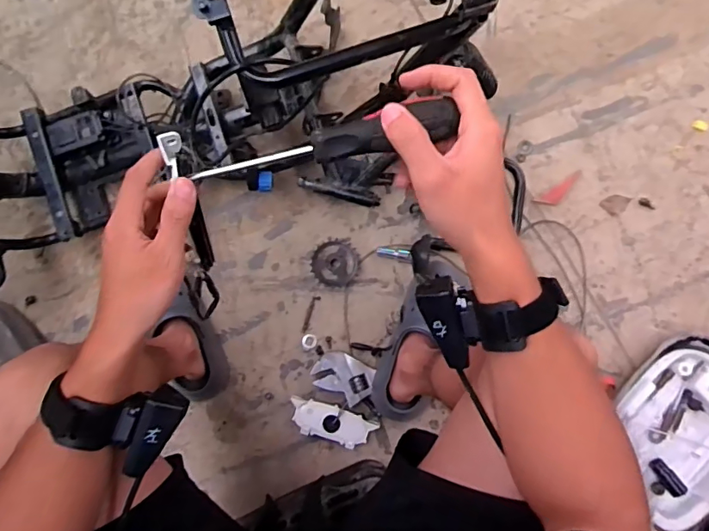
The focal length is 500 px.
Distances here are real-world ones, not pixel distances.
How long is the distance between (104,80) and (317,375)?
0.651m

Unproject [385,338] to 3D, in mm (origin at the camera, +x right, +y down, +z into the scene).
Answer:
(51, 126, 861)

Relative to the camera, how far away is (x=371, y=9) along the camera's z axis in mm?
952

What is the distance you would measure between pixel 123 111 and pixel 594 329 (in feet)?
2.885

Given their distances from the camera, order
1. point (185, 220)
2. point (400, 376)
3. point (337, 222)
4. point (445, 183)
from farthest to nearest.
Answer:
point (337, 222) → point (400, 376) → point (185, 220) → point (445, 183)

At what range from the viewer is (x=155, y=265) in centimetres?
36.3

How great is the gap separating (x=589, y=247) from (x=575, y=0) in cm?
47.4

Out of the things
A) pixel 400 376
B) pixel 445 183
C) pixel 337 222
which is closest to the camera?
pixel 445 183

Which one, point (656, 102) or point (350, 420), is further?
point (656, 102)

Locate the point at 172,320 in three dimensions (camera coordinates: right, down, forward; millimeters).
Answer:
(-279, 84, 762)

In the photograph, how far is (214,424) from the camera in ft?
2.735

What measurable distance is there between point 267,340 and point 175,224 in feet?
1.691

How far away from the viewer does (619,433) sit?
1.187ft

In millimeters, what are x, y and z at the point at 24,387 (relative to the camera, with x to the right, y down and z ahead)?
(-273, 101, 407)

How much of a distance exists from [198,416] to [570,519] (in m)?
0.641

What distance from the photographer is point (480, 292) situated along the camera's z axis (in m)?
0.363

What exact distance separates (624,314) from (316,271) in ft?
1.786

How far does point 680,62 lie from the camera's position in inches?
38.24

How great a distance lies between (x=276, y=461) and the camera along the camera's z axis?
82.8 cm

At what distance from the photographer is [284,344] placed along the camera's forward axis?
85.7 centimetres

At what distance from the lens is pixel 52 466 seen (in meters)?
0.365

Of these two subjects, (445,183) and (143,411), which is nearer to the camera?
(445,183)

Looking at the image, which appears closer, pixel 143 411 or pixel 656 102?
pixel 143 411
